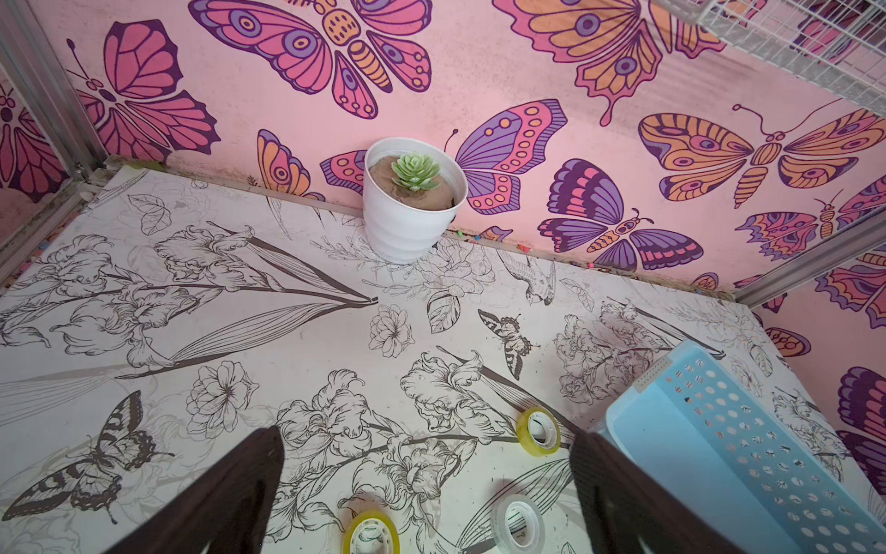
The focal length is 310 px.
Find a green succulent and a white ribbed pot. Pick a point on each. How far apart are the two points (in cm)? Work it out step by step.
Green succulent: pixel (416, 168), depth ~ 37.3 cm
White ribbed pot: pixel (404, 229), depth ~ 36.3 cm
Offset across the image ~ 7.2 cm
Depth offset = 37.3 - 36.3 = 1.0 cm
Straight-line distance = sqrt(offset across the image**2 + depth offset**2) = sqrt(7.2**2 + 1.0**2) = 7.3 cm
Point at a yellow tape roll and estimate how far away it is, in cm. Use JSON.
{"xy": [540, 416], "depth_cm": 35.8}
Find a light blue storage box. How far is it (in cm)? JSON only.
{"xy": [687, 424], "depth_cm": 40.3}
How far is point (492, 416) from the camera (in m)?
0.354
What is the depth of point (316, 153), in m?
0.435
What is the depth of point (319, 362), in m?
0.332
